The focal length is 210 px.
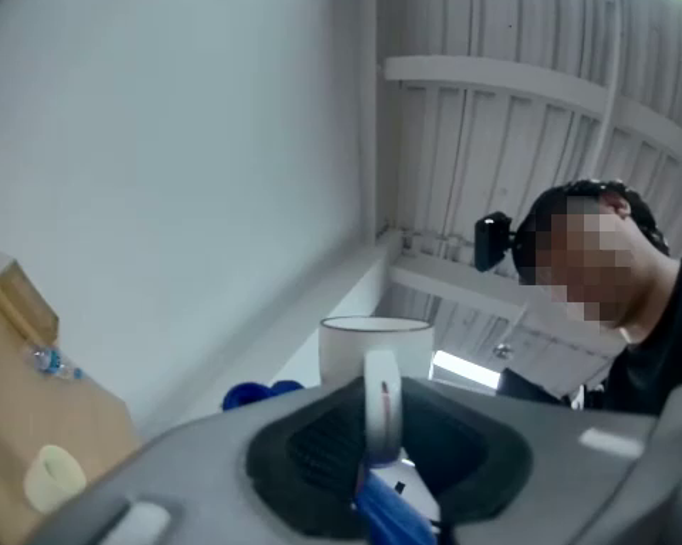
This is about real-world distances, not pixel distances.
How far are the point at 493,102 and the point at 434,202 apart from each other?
90.5 centimetres

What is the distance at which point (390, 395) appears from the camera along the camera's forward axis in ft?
0.306

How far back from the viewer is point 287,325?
1220 mm

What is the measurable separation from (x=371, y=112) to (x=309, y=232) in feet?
2.861

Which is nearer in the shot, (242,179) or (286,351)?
(242,179)

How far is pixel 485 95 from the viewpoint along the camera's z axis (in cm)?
99.7

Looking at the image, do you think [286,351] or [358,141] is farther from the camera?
[358,141]

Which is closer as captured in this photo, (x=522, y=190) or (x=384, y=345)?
(x=384, y=345)

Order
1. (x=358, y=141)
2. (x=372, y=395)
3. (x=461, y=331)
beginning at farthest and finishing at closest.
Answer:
(x=461, y=331) > (x=358, y=141) > (x=372, y=395)

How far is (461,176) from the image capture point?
1431mm

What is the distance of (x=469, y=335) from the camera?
7.447 feet

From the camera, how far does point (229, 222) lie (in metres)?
0.846

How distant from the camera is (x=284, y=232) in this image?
3.658ft

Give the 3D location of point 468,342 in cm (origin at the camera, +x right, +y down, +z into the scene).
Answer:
(158.7, 90.2, 233.9)

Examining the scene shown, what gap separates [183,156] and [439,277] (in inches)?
72.86

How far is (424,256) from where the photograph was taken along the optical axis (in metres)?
1.996

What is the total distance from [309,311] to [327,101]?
1.210 metres

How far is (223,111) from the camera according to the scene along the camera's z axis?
0.645m

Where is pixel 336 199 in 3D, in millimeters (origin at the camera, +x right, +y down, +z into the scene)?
(-38, -479, 1369)

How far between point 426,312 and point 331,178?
1.978 m

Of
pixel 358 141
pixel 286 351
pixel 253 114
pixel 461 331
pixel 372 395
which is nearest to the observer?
pixel 372 395

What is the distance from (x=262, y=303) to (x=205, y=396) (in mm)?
559

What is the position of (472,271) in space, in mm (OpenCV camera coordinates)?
(1209, -9, 1753)
